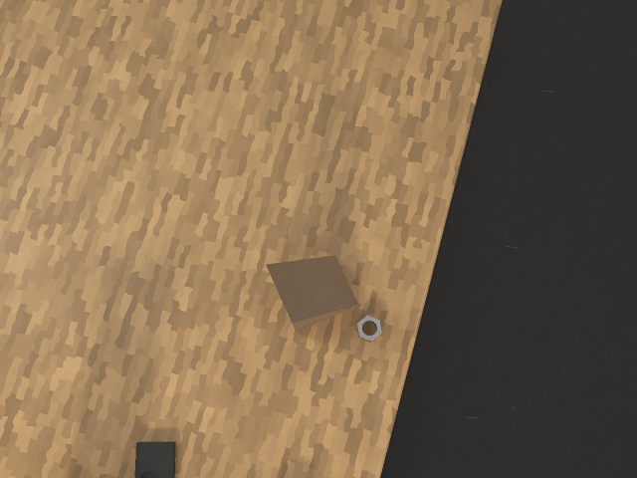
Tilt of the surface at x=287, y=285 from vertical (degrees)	31°
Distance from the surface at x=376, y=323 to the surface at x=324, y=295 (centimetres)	7.6 centimeters
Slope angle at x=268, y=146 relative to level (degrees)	0°
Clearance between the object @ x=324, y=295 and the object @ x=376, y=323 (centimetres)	1.6 centimeters
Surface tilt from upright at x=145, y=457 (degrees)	90°
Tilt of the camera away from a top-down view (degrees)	12°
